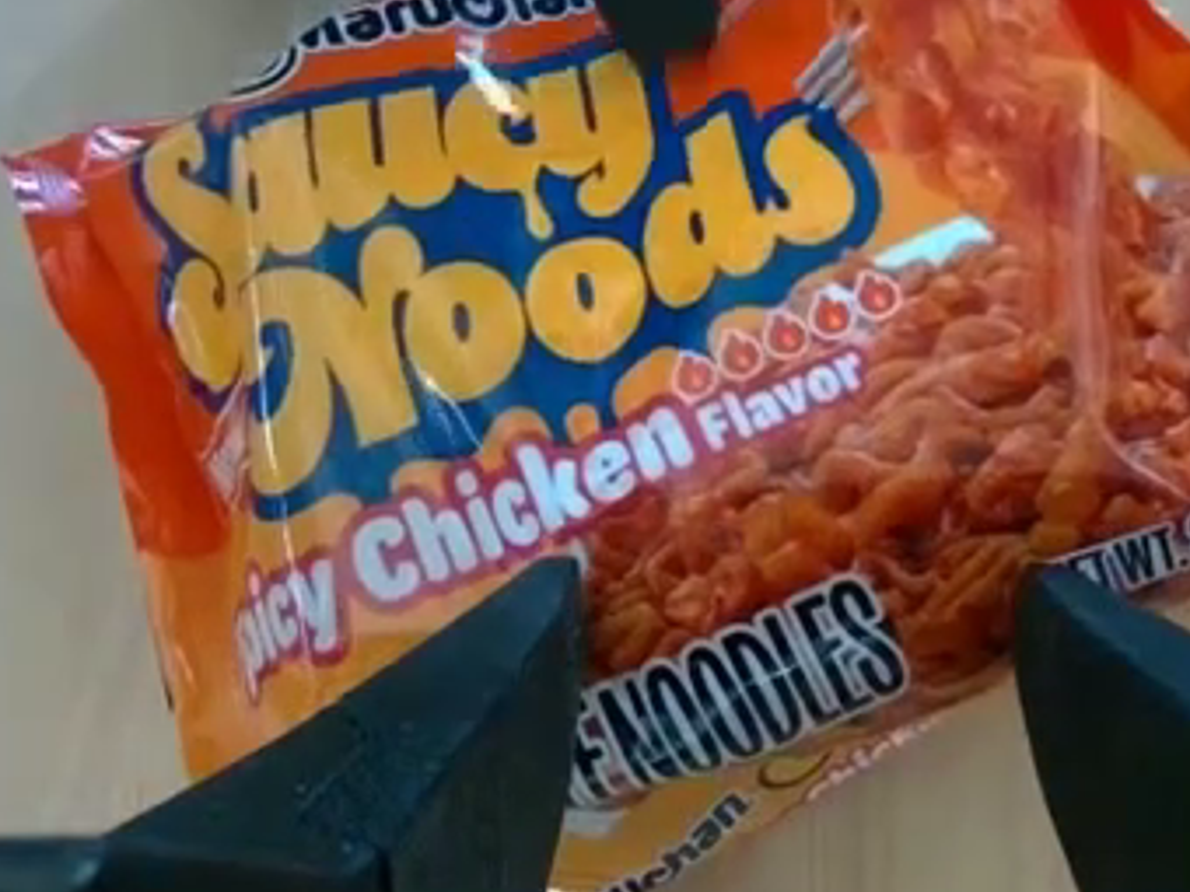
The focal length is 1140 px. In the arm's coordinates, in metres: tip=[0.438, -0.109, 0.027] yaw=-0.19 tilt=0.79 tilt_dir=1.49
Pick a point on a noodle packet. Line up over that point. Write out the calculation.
Noodle packet: pixel (813, 323)
Where the gripper would land: (793, 606)
Error right in the picture ≈ 0.003 m
Error up in the picture ≈ 0.026 m
Picture right, in the arm's axes = (cos(yaw), sin(yaw)) = (cos(-0.19), sin(-0.19)) = (0.982, -0.189)
Picture up, in the arm's axes = (-sin(yaw), cos(yaw)) = (0.189, 0.982)
Move = error right × picture right + error up × picture up = 0.003 × (0.982, -0.189) + 0.026 × (0.189, 0.982) = (0.008, 0.025) m
New position = tip + move = (0.438, -0.109) + (0.008, 0.025) = (0.446, -0.084) m
Distance to move = √(0.008² + 0.025²) = 0.026 m
Lined up to begin with (within 0.02 m)? 0.026 ≥ 0.02, so no
